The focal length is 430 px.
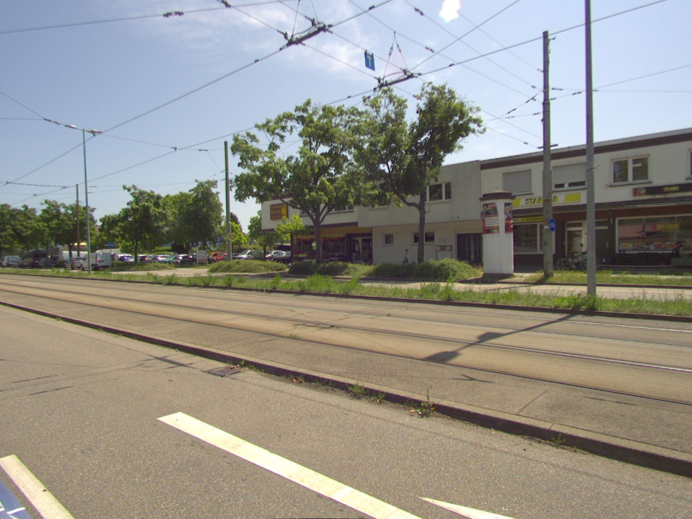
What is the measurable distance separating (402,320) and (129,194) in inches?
1856

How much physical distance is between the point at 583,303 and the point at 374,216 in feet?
80.4

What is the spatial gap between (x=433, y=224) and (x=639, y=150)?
13162 millimetres

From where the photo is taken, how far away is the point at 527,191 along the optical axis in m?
27.1

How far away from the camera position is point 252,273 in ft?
103

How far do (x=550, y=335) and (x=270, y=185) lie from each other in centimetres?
2337

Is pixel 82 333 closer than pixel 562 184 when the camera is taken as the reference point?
Yes

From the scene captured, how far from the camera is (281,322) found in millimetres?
9321

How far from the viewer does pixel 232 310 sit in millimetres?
11579

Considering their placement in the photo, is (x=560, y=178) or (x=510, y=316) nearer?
(x=510, y=316)

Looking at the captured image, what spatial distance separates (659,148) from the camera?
22.9 m

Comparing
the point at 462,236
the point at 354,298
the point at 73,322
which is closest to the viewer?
the point at 73,322

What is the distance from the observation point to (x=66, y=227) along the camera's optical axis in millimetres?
59707

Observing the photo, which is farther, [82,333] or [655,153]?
[655,153]

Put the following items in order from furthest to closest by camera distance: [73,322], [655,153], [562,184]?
[562,184]
[655,153]
[73,322]

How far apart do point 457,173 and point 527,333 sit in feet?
76.5

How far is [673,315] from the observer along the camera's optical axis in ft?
28.5

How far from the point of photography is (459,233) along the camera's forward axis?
105 ft

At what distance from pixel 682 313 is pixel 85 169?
108ft

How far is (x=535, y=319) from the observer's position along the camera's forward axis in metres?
9.40

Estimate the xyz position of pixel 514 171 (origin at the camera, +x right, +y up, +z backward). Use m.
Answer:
(10.44, 5.28, -27.32)

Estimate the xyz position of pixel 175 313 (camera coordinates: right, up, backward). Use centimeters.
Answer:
(-450, -139, -1119)

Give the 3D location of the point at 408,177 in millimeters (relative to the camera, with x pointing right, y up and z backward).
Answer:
(3313, 4204, -23009)
